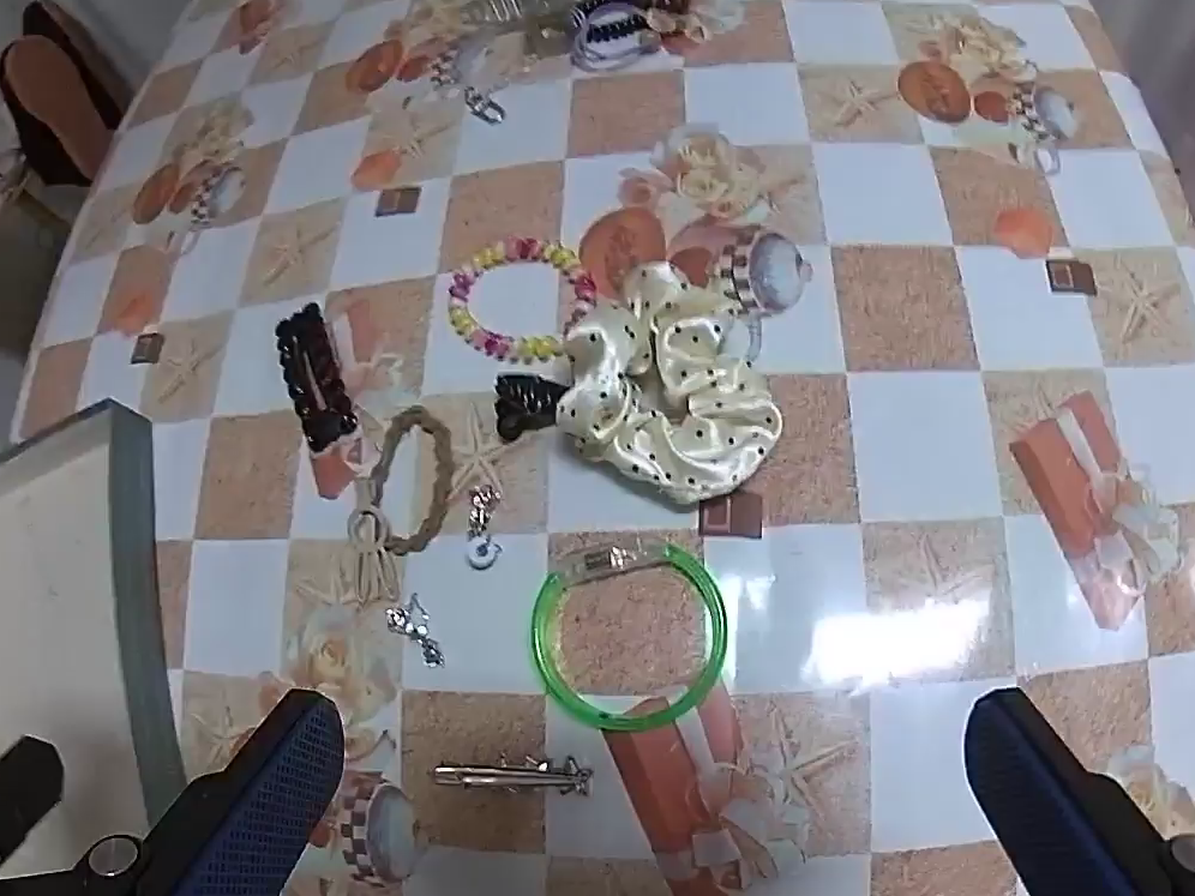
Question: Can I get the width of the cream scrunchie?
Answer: Maybe 0.090 metres.

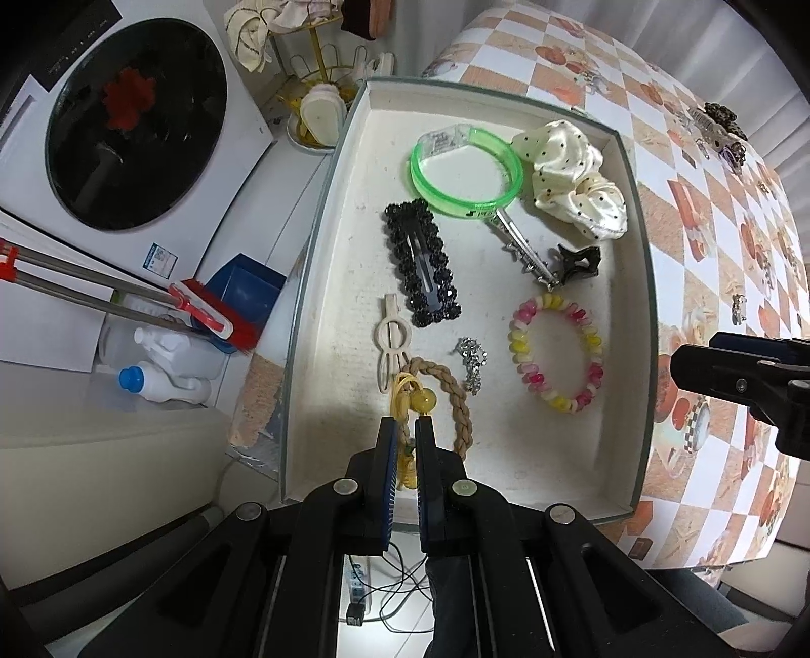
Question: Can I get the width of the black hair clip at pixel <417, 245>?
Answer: Maybe 0.029 metres.

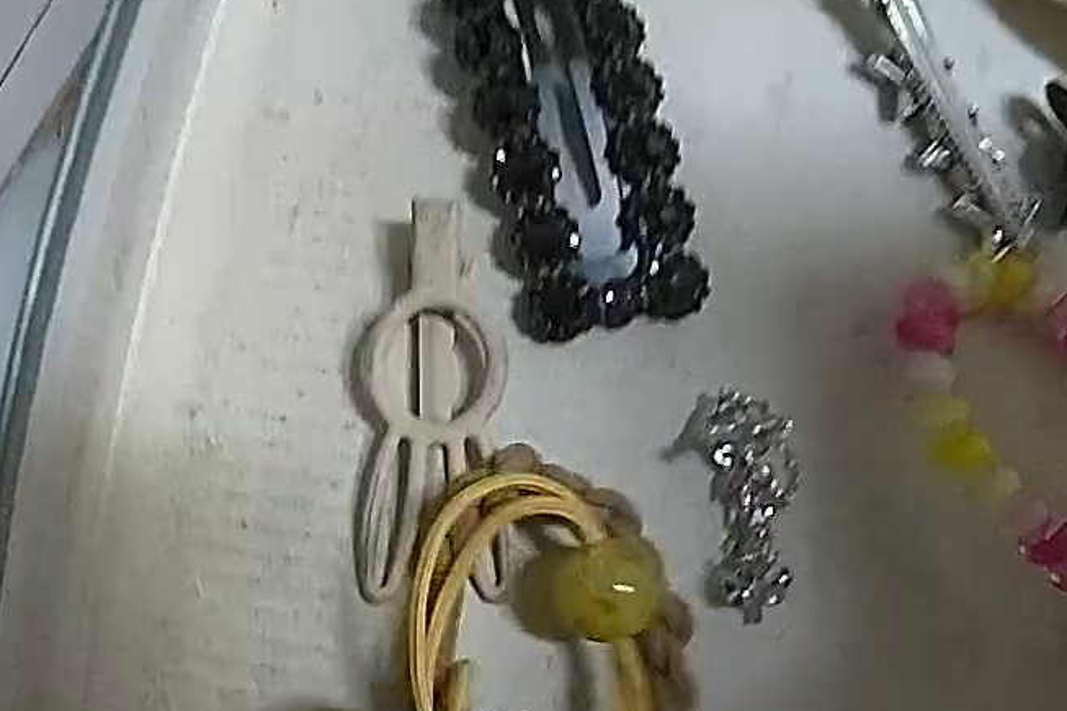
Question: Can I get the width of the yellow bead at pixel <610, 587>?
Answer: Maybe 0.016 metres.

